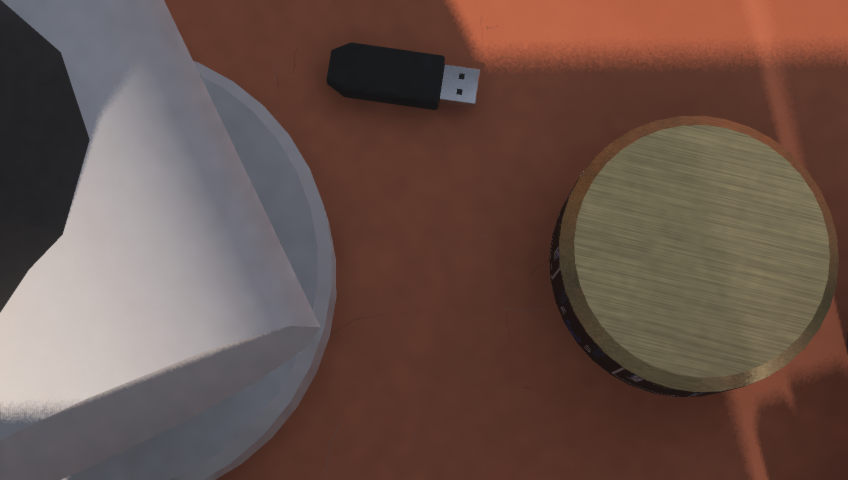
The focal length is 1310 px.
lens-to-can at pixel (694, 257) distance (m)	0.392
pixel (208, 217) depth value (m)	0.259
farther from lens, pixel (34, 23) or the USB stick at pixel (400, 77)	USB stick at pixel (400, 77)
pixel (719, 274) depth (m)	0.392
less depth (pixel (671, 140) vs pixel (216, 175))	pixel (216, 175)
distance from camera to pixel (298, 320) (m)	0.270
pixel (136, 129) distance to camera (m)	0.255
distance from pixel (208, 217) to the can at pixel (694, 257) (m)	0.182
